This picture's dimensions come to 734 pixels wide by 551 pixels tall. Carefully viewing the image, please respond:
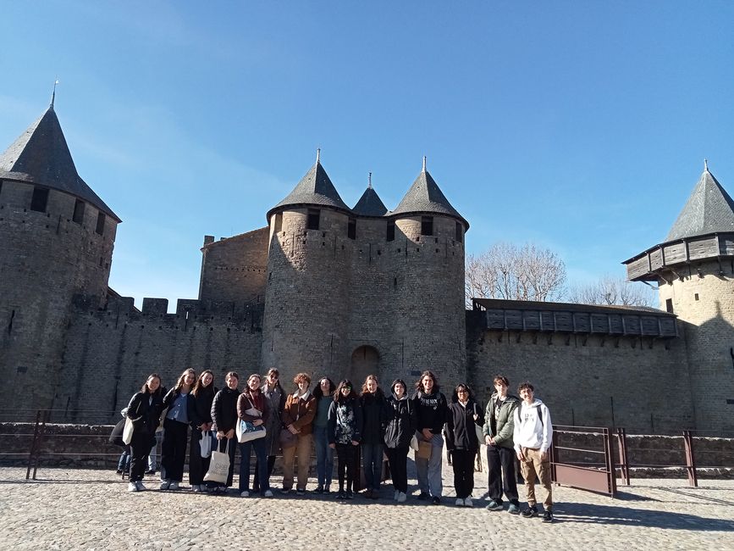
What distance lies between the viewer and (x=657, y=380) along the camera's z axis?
69.8ft

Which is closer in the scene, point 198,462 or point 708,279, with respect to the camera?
point 198,462

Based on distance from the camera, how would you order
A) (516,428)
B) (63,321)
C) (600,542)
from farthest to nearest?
(63,321) > (516,428) > (600,542)

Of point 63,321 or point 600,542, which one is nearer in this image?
point 600,542

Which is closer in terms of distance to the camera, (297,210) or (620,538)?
(620,538)

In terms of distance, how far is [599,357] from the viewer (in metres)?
21.3

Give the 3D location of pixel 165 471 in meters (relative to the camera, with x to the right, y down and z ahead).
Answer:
(-2.81, 2.74, 7.18)

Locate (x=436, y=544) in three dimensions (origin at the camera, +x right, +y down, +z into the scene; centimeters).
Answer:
(68, 261, 500)

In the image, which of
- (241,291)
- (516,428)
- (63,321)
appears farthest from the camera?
(241,291)

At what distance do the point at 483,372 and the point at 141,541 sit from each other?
16881 mm

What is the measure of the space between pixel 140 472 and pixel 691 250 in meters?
22.2

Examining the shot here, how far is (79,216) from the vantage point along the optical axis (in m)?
19.3

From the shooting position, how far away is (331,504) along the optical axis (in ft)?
21.5

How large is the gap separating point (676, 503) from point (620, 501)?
0.93m

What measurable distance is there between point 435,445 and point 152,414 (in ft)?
13.0

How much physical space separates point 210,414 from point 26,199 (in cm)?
1547

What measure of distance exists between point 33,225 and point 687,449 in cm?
2011

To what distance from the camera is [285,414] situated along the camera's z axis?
23.6 ft

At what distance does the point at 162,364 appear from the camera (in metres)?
19.1

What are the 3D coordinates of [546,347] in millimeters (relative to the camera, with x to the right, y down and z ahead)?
(7349, 2929, 21047)

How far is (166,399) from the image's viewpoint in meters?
7.19

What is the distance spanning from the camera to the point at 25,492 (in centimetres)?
701

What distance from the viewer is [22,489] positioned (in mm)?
7180
